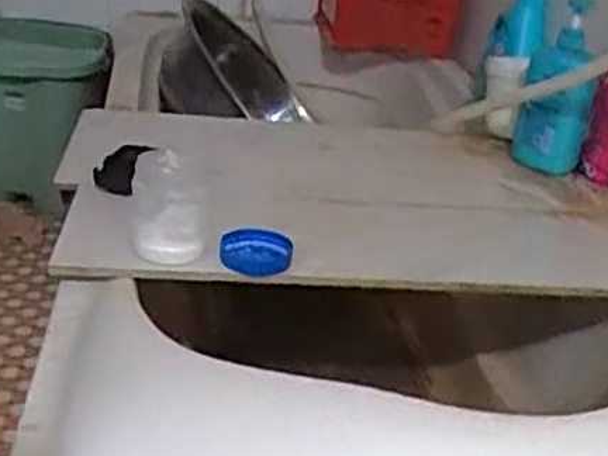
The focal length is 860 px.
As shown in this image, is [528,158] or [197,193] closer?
[197,193]

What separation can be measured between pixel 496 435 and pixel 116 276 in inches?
15.73

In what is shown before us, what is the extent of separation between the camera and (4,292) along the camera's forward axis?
1.576 m

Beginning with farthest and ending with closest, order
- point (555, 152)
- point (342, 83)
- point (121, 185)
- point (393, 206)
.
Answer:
1. point (342, 83)
2. point (555, 152)
3. point (393, 206)
4. point (121, 185)

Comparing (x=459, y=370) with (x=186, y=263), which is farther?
(x=459, y=370)

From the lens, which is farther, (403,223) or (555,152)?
(555,152)

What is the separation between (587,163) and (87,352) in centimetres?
69.6

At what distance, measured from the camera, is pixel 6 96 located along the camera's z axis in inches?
70.05

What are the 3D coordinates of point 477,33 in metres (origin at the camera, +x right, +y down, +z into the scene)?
(0.382, -0.428, 1.867)

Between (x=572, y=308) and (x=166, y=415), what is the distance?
2.131ft

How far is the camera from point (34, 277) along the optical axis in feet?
5.478

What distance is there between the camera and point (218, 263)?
2.652 ft

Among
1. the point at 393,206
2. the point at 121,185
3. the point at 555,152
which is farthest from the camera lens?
the point at 555,152

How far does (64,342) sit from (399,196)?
0.458 m

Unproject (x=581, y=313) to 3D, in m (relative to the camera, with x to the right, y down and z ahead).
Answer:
(0.354, 0.108, 1.092)

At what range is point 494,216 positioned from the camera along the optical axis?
1020 mm

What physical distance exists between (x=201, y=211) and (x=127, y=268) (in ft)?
0.292

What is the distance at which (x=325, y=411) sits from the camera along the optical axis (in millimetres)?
588

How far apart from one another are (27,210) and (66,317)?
1.145 m

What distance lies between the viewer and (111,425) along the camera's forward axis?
612 mm

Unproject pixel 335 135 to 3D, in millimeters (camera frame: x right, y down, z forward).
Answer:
(44, -127, 1182)

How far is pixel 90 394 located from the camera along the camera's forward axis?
65.2cm

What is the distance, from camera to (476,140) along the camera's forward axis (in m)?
1.204
